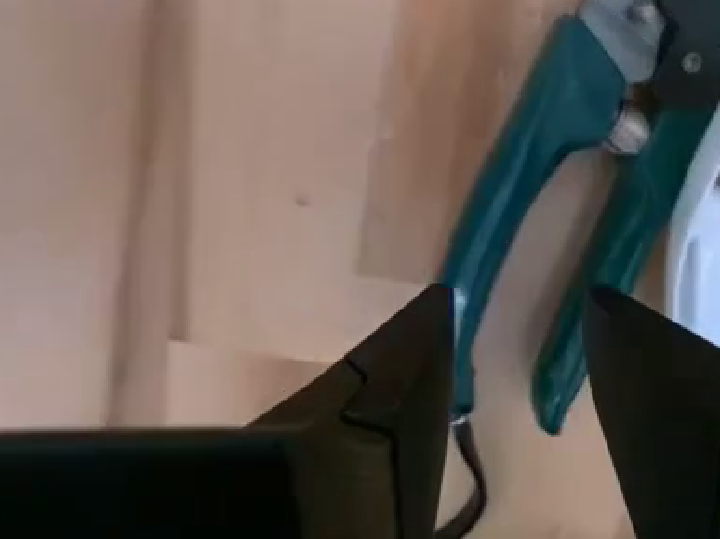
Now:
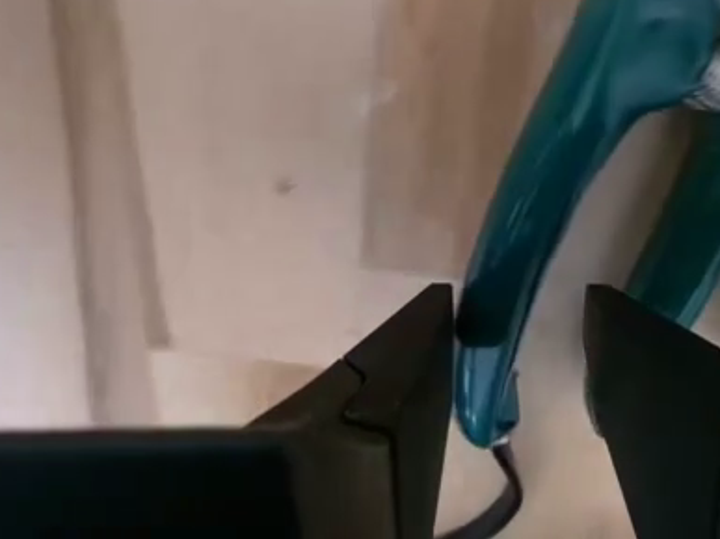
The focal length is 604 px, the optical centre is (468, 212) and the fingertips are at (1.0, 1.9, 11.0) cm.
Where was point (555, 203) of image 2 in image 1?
[504, 222]
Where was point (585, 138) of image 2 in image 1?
[526, 171]
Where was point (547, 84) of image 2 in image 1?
[502, 132]
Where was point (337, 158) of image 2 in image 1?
[344, 181]
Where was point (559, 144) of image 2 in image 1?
[508, 175]
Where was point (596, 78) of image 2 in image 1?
[535, 127]
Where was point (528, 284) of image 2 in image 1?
[481, 291]
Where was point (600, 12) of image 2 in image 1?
[539, 80]
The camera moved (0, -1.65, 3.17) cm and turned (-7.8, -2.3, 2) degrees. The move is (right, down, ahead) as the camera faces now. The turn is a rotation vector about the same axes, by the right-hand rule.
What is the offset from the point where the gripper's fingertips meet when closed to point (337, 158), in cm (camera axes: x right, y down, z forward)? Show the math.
Same point in image 1: (344, 181)
Lens distortion: small
Corrected for the turn = (344, 181) rotated by (7.8, 2.3, -2) degrees = (365, 102)
Shift in y = 102 − 158 = -56 px
Pixels from centre = 102 − 212 = -110 px
Depth = (focal length × move down − pixels from centre × move ahead) / shift = (604 × (-1.65) − (-110) × 3.17) / (-56) = (-996.6 − (-348.7)) / (-56) = -647.9 / (-56) = 11.6 cm
Right of the camera = (x − centre x) × depth / focal length = (337 − 468) × 11.6 / 604 = -2.5 cm
Down from the camera = (y − centre y) × depth / focal length = (158 − 212) × 11.6 / 604 = -1.0 cm
Offset = (right, down, depth) − fingertips = (-2.5, -1.0, 11.6) − (1.0, 1.9, 11.0) = (-3.5, -2.9, 0.6) cm
Between the fingers? no
